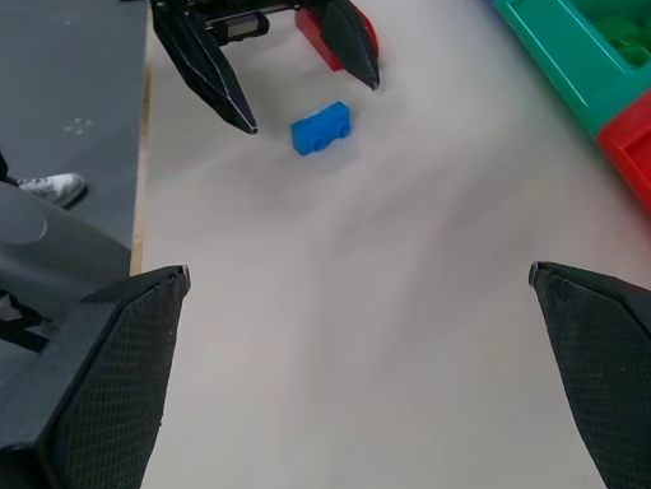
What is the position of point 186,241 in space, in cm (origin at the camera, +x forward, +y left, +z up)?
(23.5, 6.4, 0.2)

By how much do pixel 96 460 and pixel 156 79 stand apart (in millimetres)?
280

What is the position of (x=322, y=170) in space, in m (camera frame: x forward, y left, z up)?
(0.259, 0.001, 0.038)

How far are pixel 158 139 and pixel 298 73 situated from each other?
9.2 cm

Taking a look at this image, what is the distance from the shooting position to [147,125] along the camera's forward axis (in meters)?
0.281

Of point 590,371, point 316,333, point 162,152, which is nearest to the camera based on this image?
point 590,371

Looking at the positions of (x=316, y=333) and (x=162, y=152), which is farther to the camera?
(x=162, y=152)

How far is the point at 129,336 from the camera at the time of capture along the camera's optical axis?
0.242ft

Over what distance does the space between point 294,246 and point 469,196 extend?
8.6 centimetres

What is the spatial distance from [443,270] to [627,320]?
14.5cm

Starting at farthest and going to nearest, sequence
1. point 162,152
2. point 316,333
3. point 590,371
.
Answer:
point 162,152, point 316,333, point 590,371

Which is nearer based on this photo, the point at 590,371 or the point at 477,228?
the point at 590,371

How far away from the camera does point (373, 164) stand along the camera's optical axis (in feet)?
0.847

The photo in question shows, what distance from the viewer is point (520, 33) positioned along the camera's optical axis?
257 millimetres

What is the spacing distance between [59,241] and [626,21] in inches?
17.02

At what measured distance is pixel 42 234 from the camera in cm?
40.7

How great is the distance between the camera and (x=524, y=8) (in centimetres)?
25.7

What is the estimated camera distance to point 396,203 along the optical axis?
24.2 cm

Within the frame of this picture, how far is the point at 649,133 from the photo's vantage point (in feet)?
0.629

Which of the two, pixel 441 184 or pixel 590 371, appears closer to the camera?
pixel 590 371

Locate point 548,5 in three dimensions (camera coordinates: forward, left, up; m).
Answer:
(0.244, -0.111, 0.119)

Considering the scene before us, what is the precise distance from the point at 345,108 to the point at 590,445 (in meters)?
0.203

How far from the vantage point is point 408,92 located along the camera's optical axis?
0.289 m
